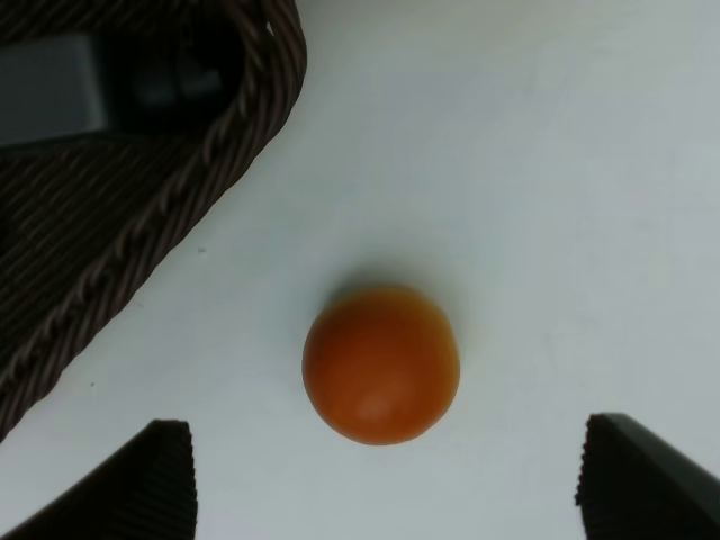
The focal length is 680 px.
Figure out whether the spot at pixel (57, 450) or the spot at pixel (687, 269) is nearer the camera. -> The spot at pixel (687, 269).
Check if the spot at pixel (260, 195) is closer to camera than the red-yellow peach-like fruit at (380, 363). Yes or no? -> No.
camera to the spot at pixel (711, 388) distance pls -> 30.1 cm.
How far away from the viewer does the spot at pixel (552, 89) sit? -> 28.4 cm.
